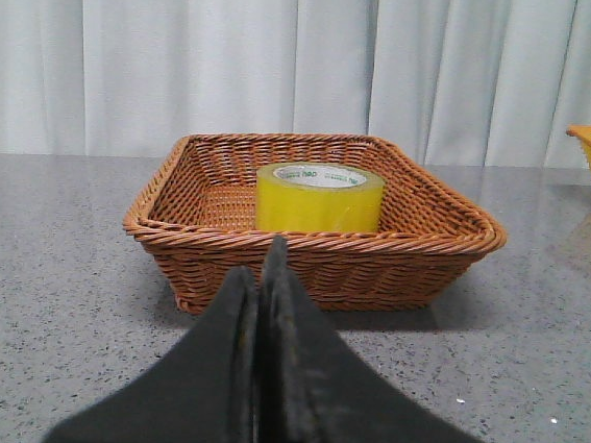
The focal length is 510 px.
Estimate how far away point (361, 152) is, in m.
0.61
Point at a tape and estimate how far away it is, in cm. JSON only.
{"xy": [308, 197], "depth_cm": 40.1}
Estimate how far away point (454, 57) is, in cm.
76.1
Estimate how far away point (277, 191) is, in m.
0.41
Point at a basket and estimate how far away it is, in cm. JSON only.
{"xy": [192, 217], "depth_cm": 47.2}
